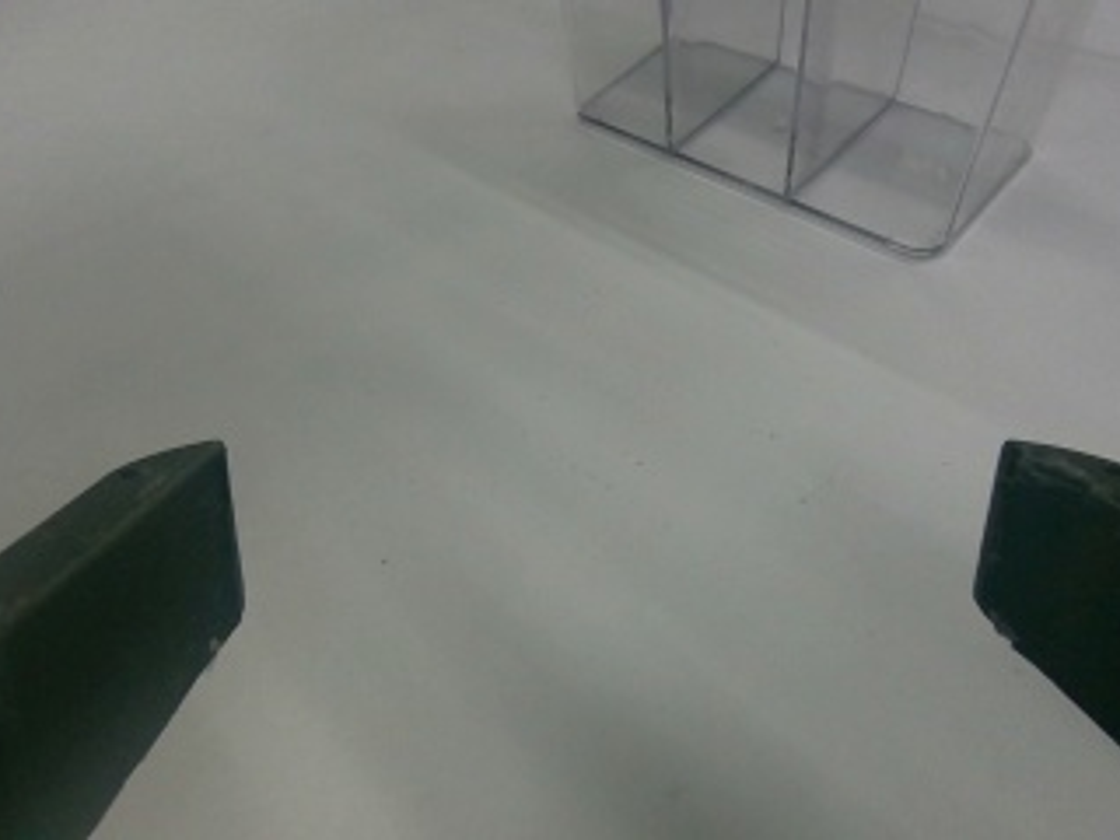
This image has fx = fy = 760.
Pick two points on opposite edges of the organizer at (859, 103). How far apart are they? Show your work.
Physical span ≈ 12.3 cm
Edges: (607, 127), (1037, 127)
Span in pixels = 1037 - 607 = 430 px
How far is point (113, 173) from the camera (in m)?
0.287
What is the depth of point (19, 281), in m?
0.256
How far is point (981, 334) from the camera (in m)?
0.179
